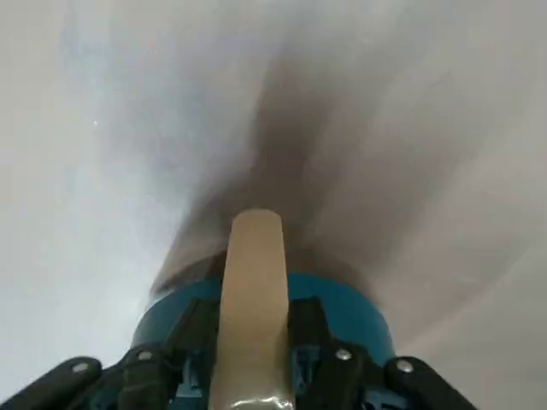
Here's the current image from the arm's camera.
what is distance of pixel [149, 27] to the camera
(in centimeters) Round it.
Answer: Around 17 cm
From where this photo was taken, how far away is pixel [36, 288], in centimeters? Round it.
Answer: Around 27 cm
In the actual world, pixel [505, 120] is how far from pixel [120, 301], in centimeters? Round it.
Answer: Around 32 cm
